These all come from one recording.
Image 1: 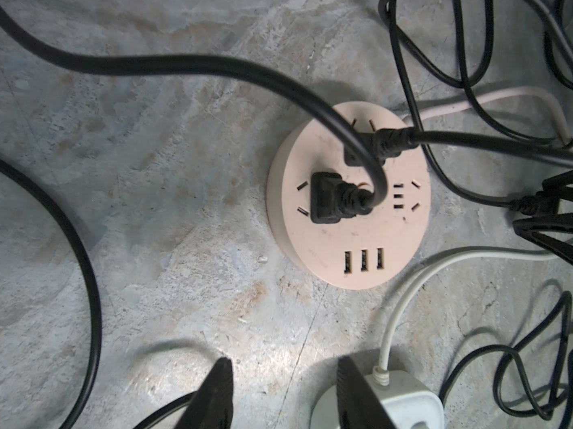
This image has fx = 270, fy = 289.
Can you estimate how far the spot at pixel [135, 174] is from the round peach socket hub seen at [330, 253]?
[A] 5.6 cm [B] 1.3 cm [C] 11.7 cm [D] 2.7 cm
[C]

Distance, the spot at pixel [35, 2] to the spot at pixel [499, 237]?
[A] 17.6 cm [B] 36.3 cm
[B]

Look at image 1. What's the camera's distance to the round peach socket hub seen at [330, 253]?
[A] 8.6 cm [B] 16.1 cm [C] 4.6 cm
[B]

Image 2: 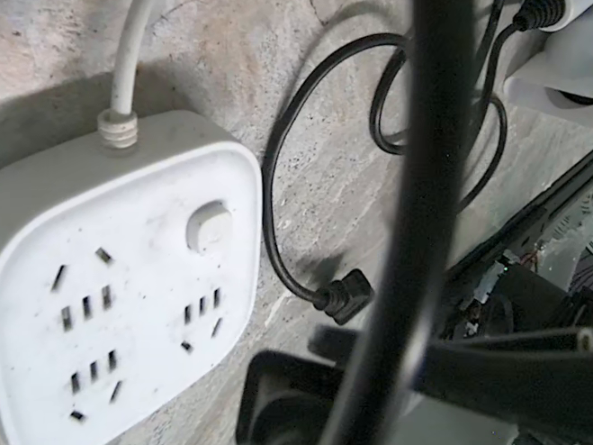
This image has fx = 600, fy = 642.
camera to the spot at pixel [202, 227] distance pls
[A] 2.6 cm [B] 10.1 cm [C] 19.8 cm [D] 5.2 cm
[C]

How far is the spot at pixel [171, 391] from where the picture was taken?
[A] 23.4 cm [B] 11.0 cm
[A]

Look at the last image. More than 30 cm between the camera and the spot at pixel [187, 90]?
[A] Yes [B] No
[B]

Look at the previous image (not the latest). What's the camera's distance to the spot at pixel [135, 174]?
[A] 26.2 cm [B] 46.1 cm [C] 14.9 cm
[C]

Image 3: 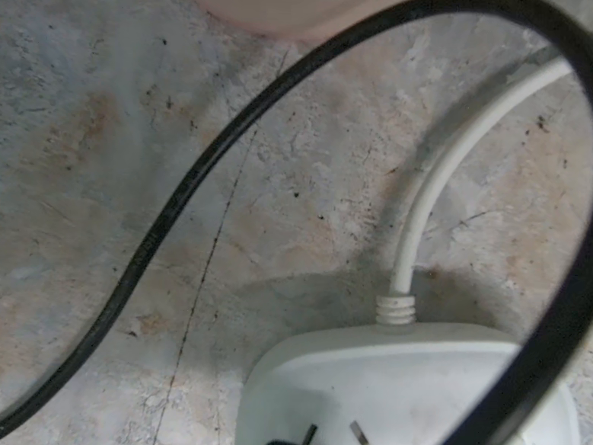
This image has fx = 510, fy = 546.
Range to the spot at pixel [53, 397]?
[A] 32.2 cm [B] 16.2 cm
[B]

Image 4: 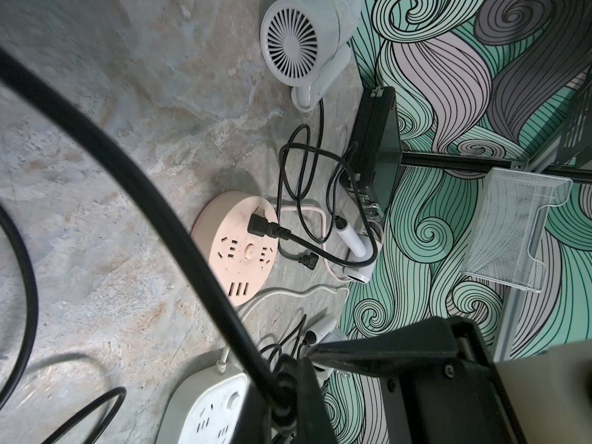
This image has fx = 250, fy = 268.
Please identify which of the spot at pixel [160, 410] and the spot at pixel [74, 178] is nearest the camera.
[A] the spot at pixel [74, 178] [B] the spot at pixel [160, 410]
[A]

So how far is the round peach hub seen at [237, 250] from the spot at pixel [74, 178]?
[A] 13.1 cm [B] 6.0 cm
[A]

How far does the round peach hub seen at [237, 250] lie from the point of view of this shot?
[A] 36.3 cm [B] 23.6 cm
[B]

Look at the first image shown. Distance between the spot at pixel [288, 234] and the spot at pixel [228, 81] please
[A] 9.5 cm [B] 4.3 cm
[A]

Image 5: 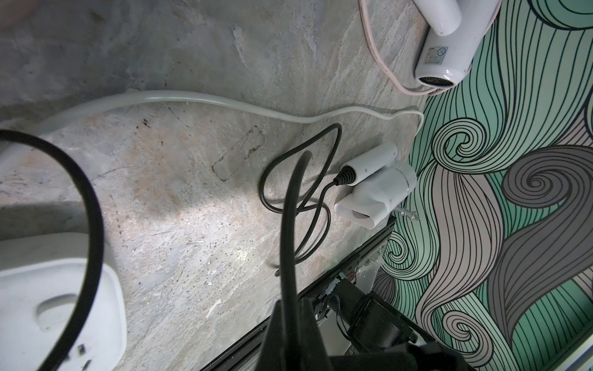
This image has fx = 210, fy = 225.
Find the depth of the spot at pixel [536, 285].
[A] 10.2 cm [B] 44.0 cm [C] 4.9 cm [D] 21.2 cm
[B]

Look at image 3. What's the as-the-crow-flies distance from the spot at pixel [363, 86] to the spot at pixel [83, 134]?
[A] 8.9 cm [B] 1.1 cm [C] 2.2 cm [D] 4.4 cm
[A]

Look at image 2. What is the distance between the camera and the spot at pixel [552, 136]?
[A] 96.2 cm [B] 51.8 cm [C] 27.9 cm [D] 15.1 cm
[B]

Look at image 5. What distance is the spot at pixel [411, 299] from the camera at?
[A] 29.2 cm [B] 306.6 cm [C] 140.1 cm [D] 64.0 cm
[D]

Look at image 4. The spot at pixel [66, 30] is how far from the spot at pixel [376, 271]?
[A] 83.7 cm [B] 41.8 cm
[A]

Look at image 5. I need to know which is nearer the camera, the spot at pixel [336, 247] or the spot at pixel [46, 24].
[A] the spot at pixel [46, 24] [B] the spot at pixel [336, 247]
[A]

